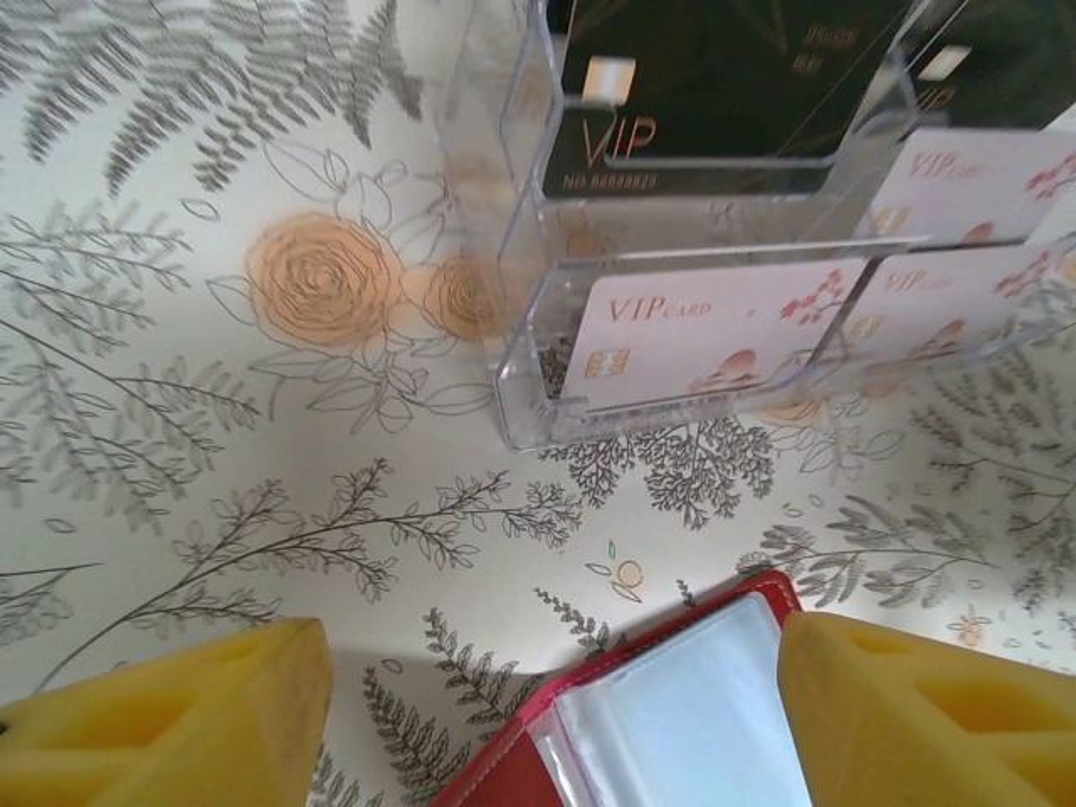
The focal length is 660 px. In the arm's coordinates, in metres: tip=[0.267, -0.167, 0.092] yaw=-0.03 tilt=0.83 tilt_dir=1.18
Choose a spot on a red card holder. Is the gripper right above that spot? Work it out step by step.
Red card holder: pixel (506, 774)
Spot straight below the gripper: (442, 633)
Gap right in the image ≈ 0.017 m
Gap up in the image ≈ -0.033 m
Image right, in the arm's axes = (cos(yaw), sin(yaw)) = (cos(-0.03), sin(-0.03)) = (1.000, -0.030)
Image up, in the arm's axes = (-sin(yaw), cos(yaw)) = (0.030, 1.000)
Move = gap right × image right + gap up × image up = 0.017 × (1.000, -0.030) + (-0.033) × (0.030, 1.000) = (0.016, -0.034) m
Goal = tip + move = (0.267, -0.167) + (0.016, -0.034) = (0.283, -0.201) m
Distance to move = √(0.016² + (-0.034)²) = 0.038 m
Lined up (within 0.02 m)? 0.038 ≥ 0.02, so no
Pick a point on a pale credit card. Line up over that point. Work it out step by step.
Pale credit card: pixel (700, 332)
Spot straight below the gripper: (442, 633)
Gap right in the image ≈ 0.060 m
Gap up in the image ≈ 0.076 m
Image right, in the arm's axes = (cos(yaw), sin(yaw)) = (cos(-0.03), sin(-0.03)) = (1.000, -0.030)
Image up, in the arm's axes = (-sin(yaw), cos(yaw)) = (0.030, 1.000)
Move = gap right × image right + gap up × image up = 0.060 × (1.000, -0.030) + 0.076 × (0.030, 1.000) = (0.062, 0.074) m
Goal = tip + move = (0.267, -0.167) + (0.062, 0.074) = (0.329, -0.093) m
Distance to move = √(0.062² + 0.074²) = 0.097 m
Already lined up (within 0.02 m)? 0.097 ≥ 0.02, so no
